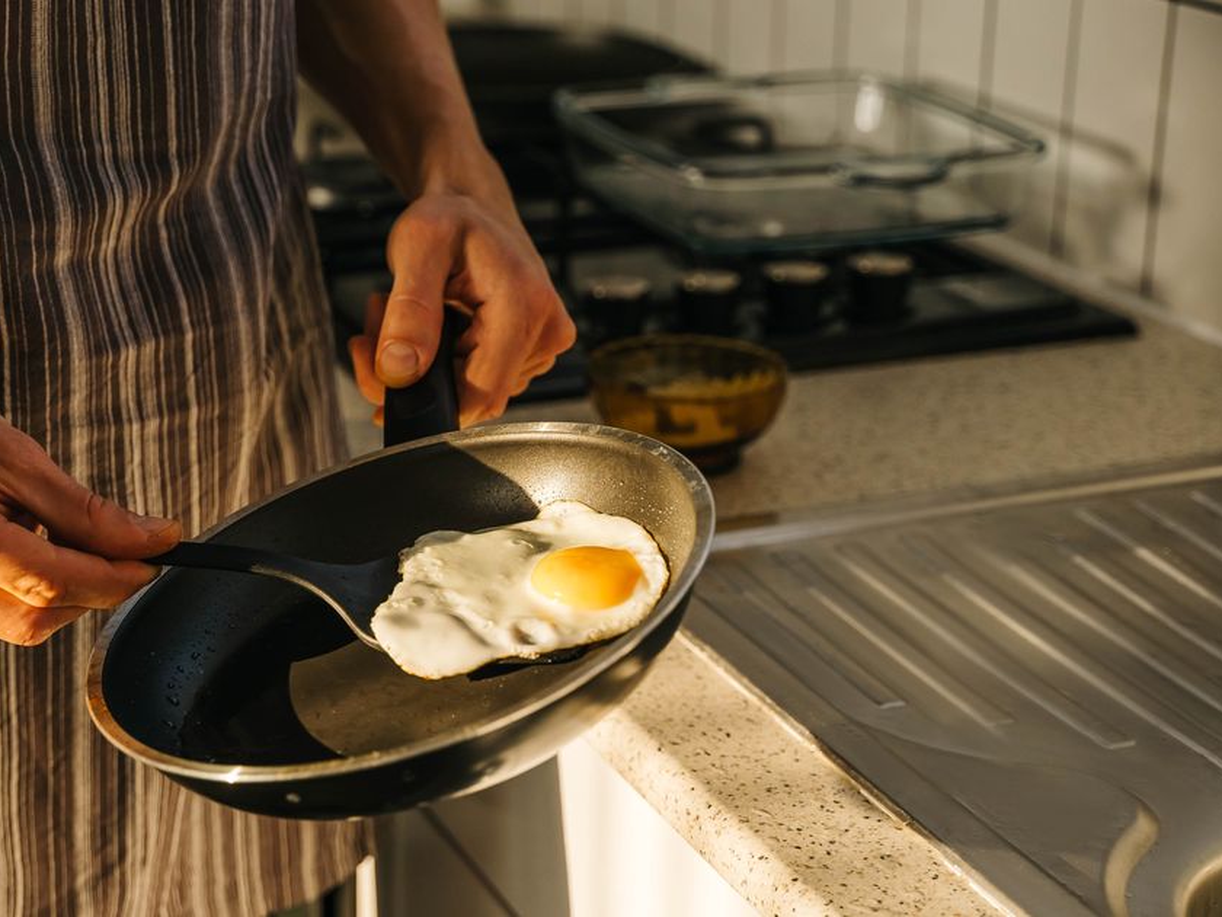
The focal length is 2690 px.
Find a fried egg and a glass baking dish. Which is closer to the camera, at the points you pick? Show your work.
Fried egg: at (517, 591), depth ≈ 112.9 cm
Glass baking dish: at (793, 159), depth ≈ 173.3 cm
Depths: 112.9 < 173.3
Closer: fried egg
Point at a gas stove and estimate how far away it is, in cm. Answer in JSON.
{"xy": [716, 290], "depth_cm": 163.6}
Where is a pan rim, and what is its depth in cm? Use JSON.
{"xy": [467, 731], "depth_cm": 100.4}
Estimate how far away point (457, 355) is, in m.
1.248
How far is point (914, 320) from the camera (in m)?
1.670
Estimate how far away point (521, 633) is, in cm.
110.9
